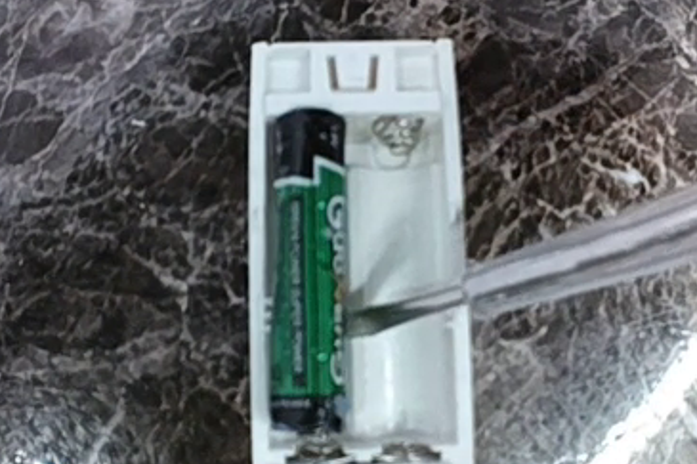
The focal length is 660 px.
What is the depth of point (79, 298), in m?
0.103
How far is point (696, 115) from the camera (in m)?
0.120
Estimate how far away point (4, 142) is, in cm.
10.8
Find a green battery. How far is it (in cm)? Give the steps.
Location: (312, 176)
Endpoints: (306, 432), (311, 109)
Apparent size = √((311 − 306)² + (432 − 109)²) = 323 px
Actual size ≈ 4.2 cm
Distance = focal length × actual size ÷ apparent size = 660 × 4.2 ÷ 323 = 8.6 cm
